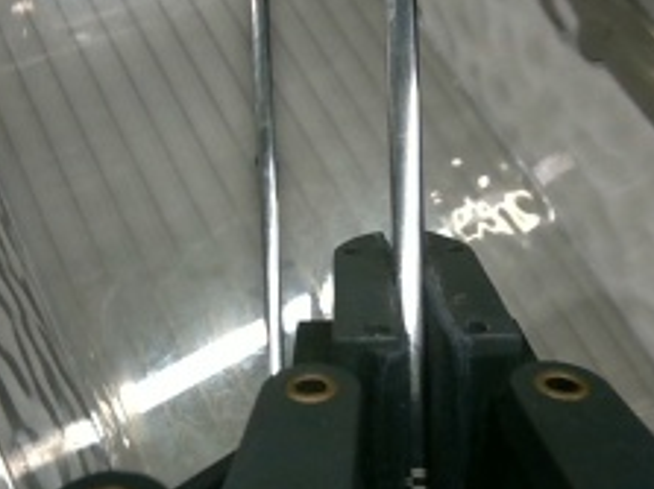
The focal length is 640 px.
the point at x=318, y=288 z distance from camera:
7.4 inches
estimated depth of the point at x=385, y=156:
8.1 inches
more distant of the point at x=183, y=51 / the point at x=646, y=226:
the point at x=183, y=51
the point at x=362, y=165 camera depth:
8.0 inches
